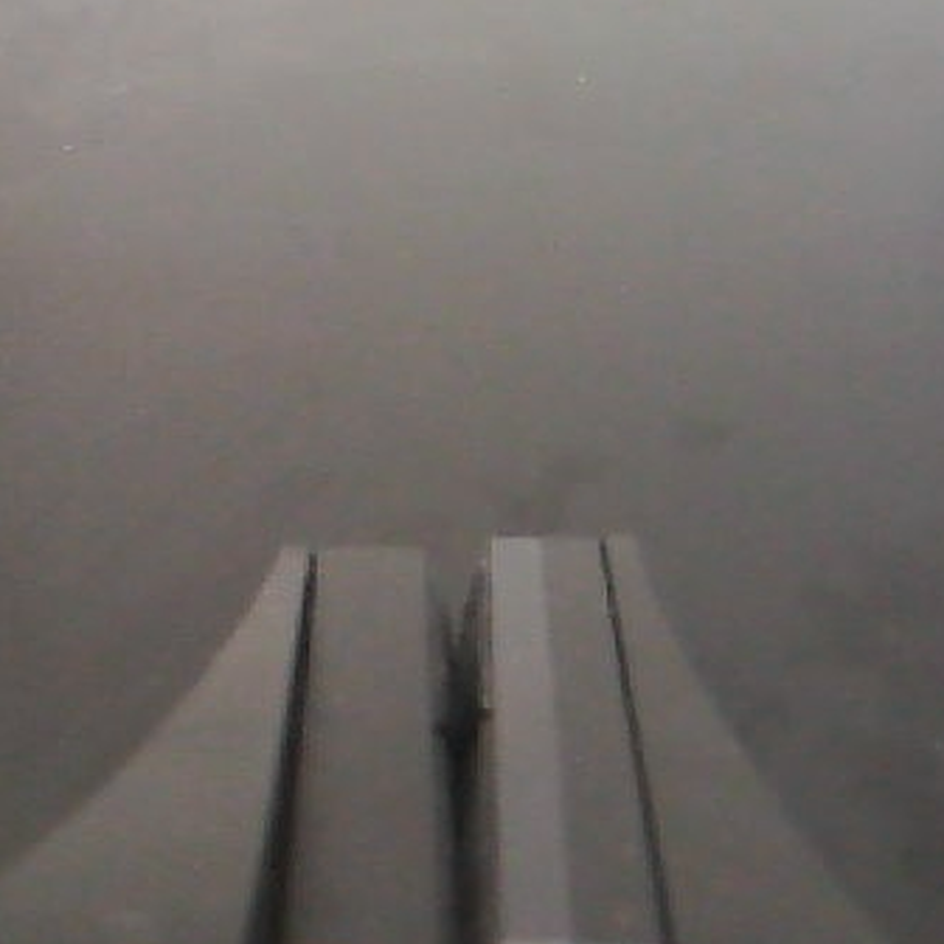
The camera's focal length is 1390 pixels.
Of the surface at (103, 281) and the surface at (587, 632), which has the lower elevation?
surface at (103, 281)
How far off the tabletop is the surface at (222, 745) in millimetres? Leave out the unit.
144
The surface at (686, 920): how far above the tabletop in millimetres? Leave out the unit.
149
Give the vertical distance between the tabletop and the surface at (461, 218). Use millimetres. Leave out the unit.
0
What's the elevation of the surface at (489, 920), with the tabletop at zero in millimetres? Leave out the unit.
146
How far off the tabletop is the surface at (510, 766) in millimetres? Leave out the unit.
145
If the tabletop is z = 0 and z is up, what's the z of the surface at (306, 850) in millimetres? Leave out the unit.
144
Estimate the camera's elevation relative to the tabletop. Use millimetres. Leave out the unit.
220
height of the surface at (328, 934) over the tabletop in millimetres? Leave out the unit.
145
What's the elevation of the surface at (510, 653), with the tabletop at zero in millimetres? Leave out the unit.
142
